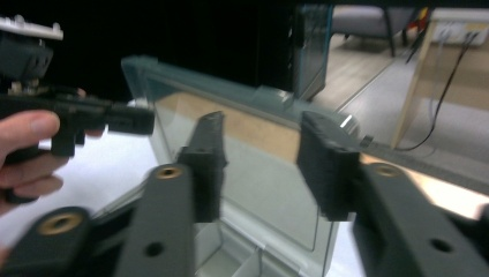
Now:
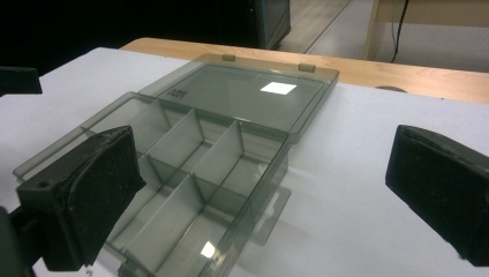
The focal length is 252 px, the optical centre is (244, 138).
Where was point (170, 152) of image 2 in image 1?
hidden
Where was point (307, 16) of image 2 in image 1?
[343, 75]
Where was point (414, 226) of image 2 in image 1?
out of view
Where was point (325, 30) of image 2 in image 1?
[360, 91]
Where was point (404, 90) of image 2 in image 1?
hidden
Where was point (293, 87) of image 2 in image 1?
hidden
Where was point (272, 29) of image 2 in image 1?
[307, 83]
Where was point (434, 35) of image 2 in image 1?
[475, 113]
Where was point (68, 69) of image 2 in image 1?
hidden
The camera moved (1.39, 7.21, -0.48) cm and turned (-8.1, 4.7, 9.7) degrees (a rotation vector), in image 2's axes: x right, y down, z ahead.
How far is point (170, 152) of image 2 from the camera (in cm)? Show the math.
Same point in image 1: hidden, so can't triangulate
Estimated depth: about 22.3 cm
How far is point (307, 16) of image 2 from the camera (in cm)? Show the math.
Same point in image 1: (343, 75)
Lens distortion: small
With the camera's turn undone = (343, 75) rotated by (8.1, -4.7, -9.7) degrees = (309, 23)
Disparity in y = 23 - 16 = 7 px, too small to triangulate
Estimated depth: about 241.3 cm
